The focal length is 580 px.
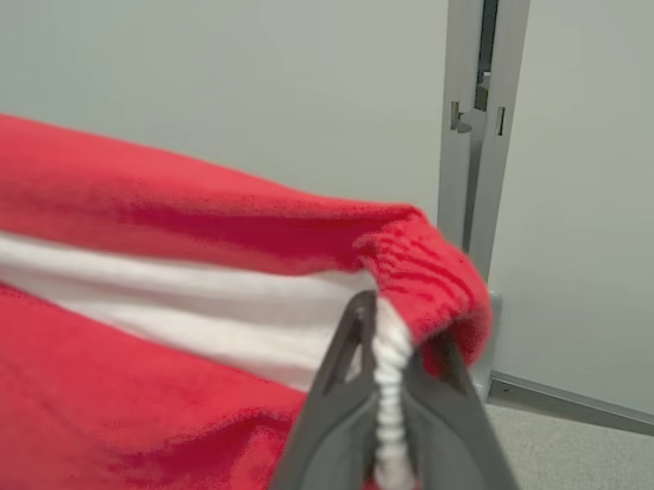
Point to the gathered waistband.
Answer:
(431,280)

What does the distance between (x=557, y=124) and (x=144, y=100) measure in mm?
523

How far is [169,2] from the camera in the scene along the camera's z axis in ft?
2.304

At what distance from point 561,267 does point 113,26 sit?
2.097 ft

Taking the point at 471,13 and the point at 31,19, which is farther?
the point at 31,19

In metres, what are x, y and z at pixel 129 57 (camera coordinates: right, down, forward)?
(-0.249, -0.237, 0.757)

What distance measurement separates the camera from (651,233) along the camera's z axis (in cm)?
66.1

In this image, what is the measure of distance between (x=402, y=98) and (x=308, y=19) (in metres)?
0.139

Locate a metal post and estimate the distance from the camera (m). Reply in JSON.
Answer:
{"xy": [515, 10], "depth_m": 0.590}

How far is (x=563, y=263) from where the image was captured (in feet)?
2.379

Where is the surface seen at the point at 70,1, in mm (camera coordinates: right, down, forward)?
(-313, -298, 736)

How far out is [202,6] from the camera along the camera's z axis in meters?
0.692

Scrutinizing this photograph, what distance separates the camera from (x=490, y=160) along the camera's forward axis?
0.686m

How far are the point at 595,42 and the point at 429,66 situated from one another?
0.176m

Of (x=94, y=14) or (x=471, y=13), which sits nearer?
(x=471, y=13)

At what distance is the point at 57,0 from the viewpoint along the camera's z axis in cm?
74.1

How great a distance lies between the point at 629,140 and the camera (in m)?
0.615

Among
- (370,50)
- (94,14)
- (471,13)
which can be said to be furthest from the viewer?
(94,14)

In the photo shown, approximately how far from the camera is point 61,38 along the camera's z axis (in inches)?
30.34
